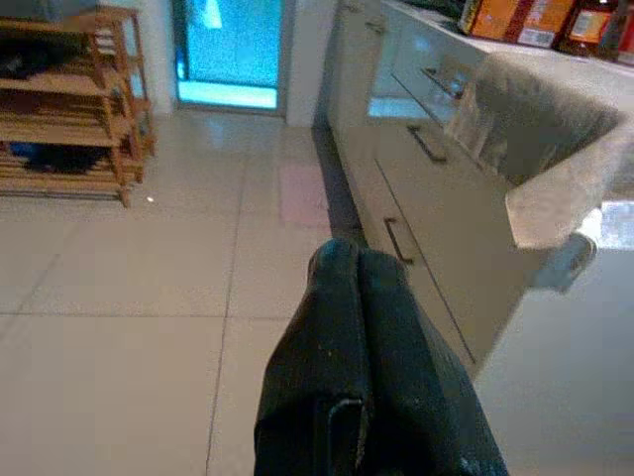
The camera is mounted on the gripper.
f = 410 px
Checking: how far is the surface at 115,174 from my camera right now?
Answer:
55.6 inches
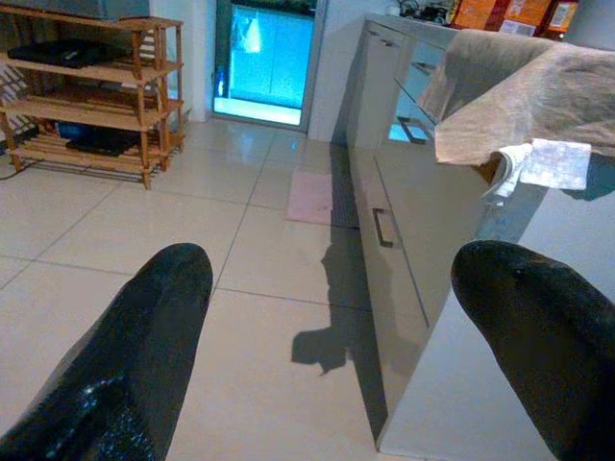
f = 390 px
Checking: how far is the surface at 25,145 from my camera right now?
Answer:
58.5 inches
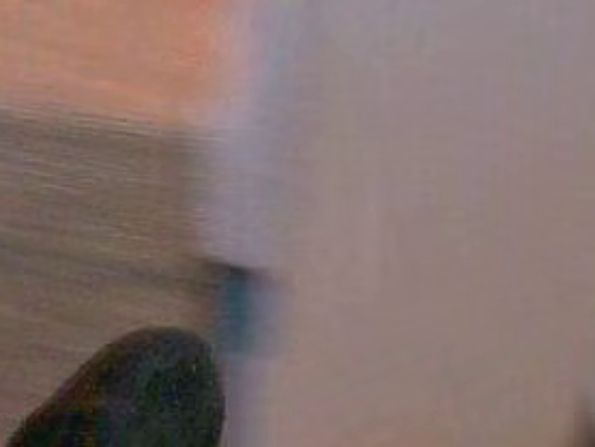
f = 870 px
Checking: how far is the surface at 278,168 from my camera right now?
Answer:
7.1 inches
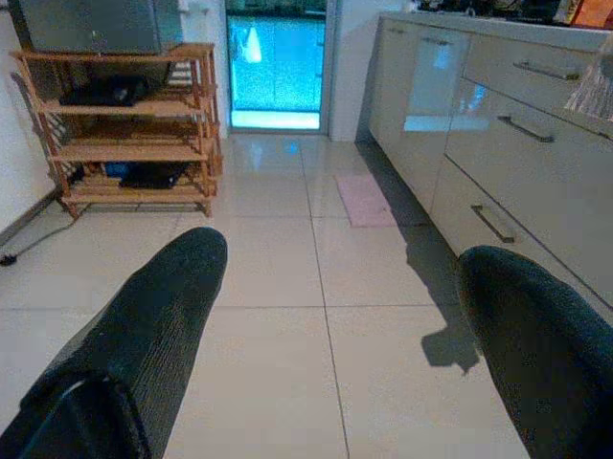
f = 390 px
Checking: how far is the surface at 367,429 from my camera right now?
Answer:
32.6 inches
